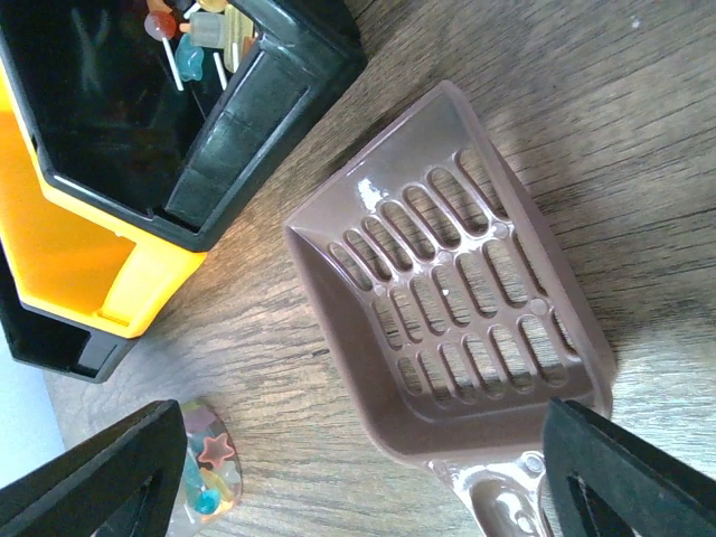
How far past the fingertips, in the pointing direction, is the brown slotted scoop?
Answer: roughly 5.6cm
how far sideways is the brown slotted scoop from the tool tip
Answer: right by 3.2cm
